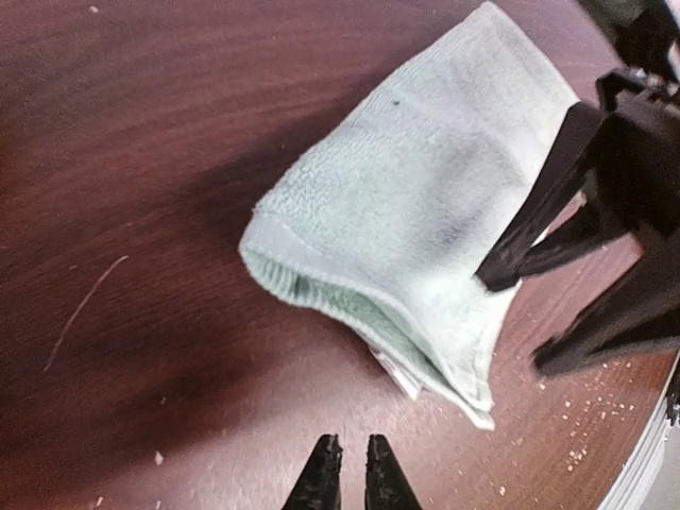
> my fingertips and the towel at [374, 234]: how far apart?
Around 8.4 centimetres, I'd say.
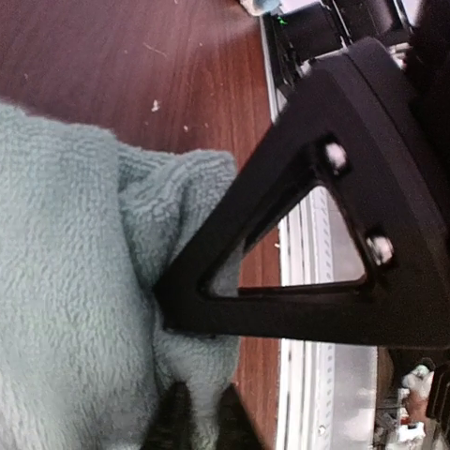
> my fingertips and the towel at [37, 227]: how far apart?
Around 7.2 centimetres, I'd say.
